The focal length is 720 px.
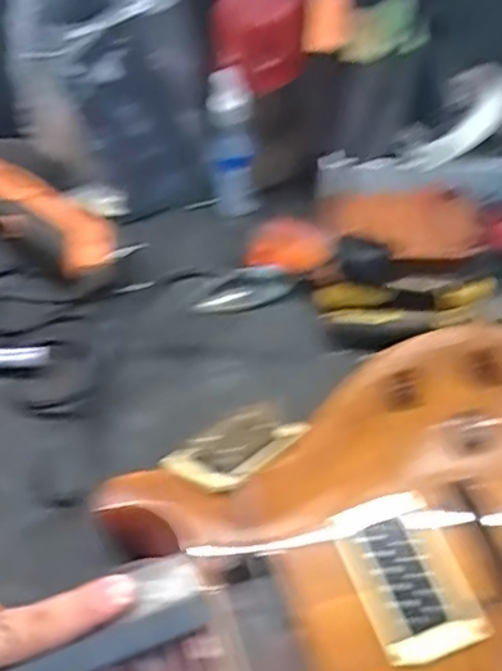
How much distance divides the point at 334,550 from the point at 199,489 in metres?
0.094

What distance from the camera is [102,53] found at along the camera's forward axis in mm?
571

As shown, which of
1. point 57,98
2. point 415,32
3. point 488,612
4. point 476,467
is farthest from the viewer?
point 57,98

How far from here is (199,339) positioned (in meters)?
0.585

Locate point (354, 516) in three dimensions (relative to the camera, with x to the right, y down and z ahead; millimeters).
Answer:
(64, 111, 441)

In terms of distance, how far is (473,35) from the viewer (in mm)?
634

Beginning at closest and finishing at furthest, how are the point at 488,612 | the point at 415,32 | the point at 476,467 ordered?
the point at 488,612, the point at 476,467, the point at 415,32

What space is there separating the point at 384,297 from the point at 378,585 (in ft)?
0.809

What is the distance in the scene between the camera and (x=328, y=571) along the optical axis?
1.394 ft

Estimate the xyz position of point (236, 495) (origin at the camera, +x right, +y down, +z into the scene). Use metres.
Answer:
(-0.009, 0.102, 0.456)

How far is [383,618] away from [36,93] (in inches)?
18.02

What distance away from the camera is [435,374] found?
1.635 feet

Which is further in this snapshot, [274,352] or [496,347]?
[274,352]

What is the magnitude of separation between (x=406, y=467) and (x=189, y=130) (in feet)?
1.184

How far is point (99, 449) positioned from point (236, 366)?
0.125 m

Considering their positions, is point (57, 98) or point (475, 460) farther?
point (57, 98)

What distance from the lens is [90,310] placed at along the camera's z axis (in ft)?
1.959

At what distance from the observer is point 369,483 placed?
460 mm

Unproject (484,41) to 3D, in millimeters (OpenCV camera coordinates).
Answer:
(203, -254, 641)

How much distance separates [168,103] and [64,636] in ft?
1.474

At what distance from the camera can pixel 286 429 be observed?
0.512 metres

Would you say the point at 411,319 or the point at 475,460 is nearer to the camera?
the point at 475,460

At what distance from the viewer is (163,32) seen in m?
0.602
